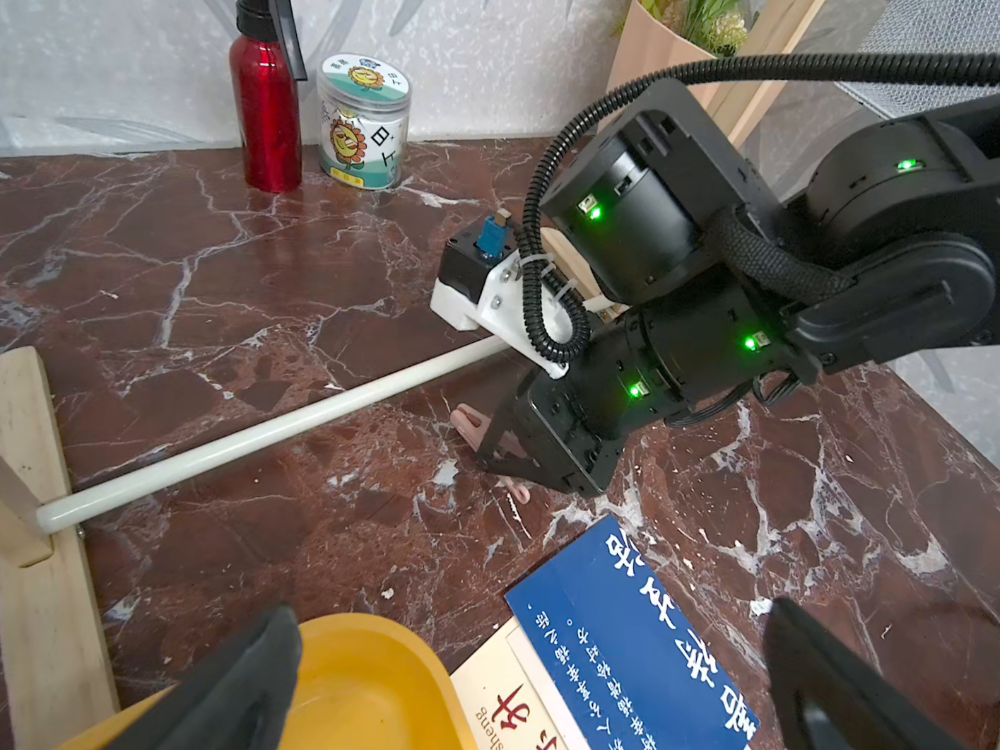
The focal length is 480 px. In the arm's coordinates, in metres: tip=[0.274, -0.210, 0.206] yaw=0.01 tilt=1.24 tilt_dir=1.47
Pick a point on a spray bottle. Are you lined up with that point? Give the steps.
Spray bottle: at (267, 57)
Where the gripper would land if lowered straight down: (406, 743)
Error right in the image ≈ -0.184 m
Error up in the image ≈ 0.370 m
Image right, in the arm's axes = (cos(yaw), sin(yaw)) = (cos(0.01), sin(0.01)) = (1.000, 0.010)
Image up, in the arm's axes = (-sin(yaw), cos(yaw)) = (-0.010, 1.000)
Move = error right × image right + error up × image up = -0.184 × (1.000, 0.010) + 0.370 × (-0.010, 1.000) = (-0.188, 0.368) m
Target = tip + move = (0.274, -0.210) + (-0.188, 0.368) = (0.086, 0.158) m
Distance to move = √((-0.188)² + 0.368²) = 0.413 m
Lined up (within 0.02 m)? 0.413 ≥ 0.02, so no
